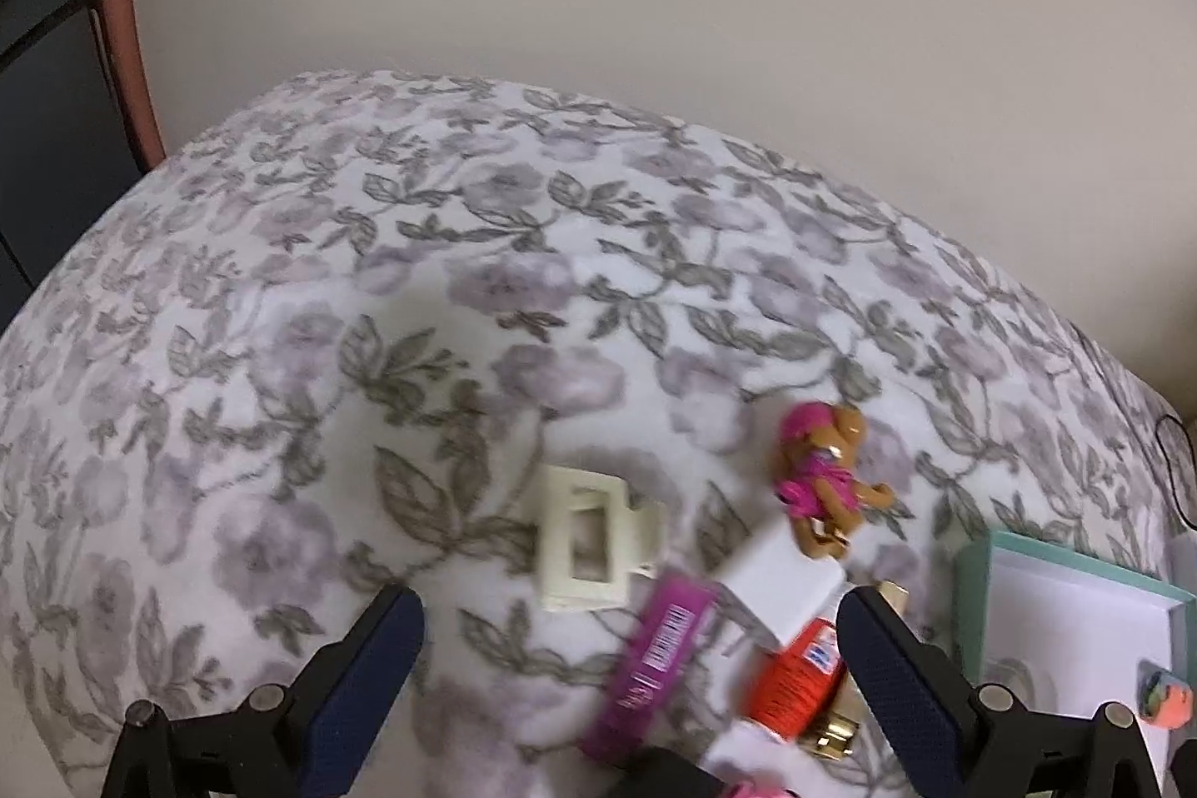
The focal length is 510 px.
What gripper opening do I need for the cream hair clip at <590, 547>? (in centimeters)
4.6 cm
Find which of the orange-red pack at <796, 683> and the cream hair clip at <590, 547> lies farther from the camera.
the cream hair clip
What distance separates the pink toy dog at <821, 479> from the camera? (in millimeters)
192 mm
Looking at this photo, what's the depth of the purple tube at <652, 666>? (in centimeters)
18.2 cm
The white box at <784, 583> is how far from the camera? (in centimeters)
18.8 cm
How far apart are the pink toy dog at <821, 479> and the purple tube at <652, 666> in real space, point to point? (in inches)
3.9 in
